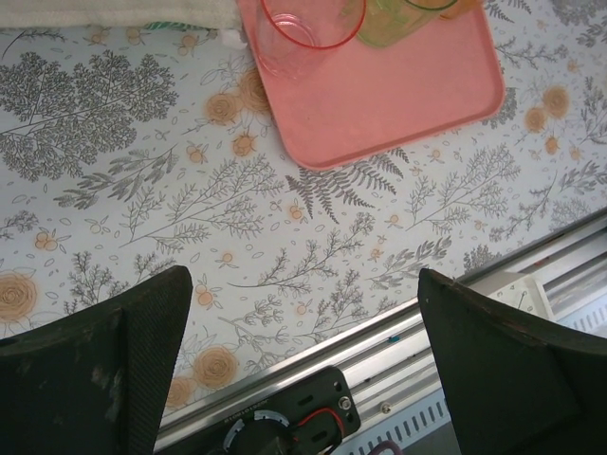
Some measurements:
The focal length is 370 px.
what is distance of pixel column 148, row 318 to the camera 10.8cm or so.
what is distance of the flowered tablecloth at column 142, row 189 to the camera 33.0cm or so.
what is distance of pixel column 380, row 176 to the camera 39.0cm or so.
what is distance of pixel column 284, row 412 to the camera 35.2cm or so.
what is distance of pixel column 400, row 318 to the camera 39.6cm or so.
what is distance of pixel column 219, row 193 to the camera 34.7cm or so.
